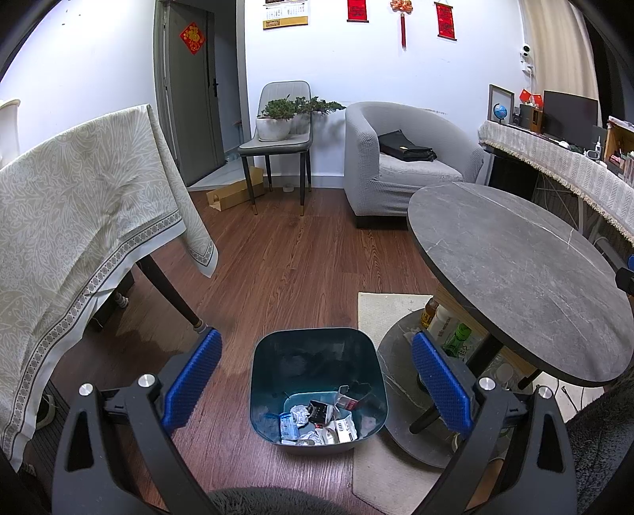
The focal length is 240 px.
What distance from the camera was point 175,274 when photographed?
102.7 centimetres

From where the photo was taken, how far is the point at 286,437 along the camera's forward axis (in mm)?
468

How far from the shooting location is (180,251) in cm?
118.6

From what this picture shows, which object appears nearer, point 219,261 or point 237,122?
point 219,261

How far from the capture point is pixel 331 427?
0.511m

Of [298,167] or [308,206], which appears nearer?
[308,206]

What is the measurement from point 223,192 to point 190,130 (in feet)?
3.310

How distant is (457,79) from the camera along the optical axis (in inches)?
43.63

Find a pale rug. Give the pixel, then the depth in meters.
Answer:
[384,313], 0.828 meters

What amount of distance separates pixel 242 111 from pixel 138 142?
1.492 metres

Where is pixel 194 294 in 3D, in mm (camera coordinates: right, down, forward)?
(-506, 135, 922)

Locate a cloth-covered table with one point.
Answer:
(71, 222)

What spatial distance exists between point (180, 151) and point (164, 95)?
1.942ft

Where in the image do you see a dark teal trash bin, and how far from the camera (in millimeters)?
(317, 349), 491 millimeters

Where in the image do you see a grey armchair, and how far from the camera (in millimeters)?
[396, 163], 1080 millimeters

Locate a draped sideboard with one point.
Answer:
[563, 163]

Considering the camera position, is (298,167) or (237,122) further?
(237,122)

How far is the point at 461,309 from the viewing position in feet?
1.160

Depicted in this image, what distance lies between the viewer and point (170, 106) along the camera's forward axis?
154.0 cm

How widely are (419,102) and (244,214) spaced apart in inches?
55.80

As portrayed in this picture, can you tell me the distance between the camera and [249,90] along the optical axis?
54.32 inches

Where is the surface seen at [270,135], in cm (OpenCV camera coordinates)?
(-26.3, -73.7, 126.2)
